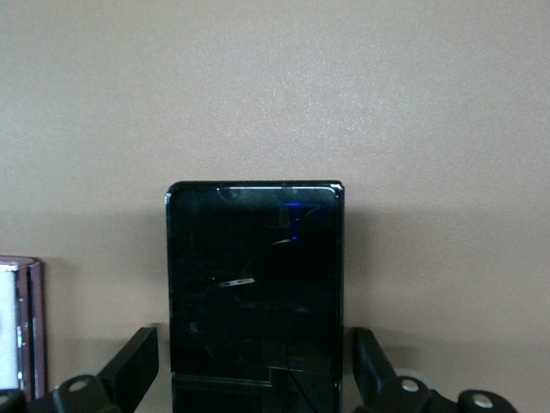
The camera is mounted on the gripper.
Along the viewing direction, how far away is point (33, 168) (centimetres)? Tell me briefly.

Point (33, 168) is at a depth of 14.5 cm.

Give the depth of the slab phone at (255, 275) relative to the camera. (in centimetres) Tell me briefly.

The range from the camera to the slab phone at (255, 275) is 13.1 cm.

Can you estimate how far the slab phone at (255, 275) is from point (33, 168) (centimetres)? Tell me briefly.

The distance of point (33, 168) from the slab phone at (255, 275) is about 10.9 cm.

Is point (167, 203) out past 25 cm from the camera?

no

